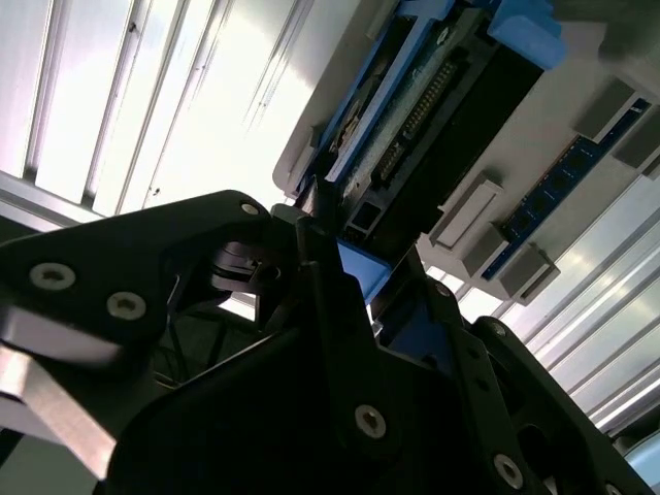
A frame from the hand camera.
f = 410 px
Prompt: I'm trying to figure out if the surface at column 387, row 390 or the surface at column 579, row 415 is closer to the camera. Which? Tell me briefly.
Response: the surface at column 387, row 390

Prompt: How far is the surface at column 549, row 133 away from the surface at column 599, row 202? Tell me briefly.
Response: roughly 67 mm

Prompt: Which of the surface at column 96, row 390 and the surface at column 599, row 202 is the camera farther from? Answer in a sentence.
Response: The surface at column 599, row 202 sits farther back.

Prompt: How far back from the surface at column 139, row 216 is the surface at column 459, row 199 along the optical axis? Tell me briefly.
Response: 190 mm, approximately.

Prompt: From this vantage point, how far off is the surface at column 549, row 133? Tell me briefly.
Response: Roughly 253 mm.

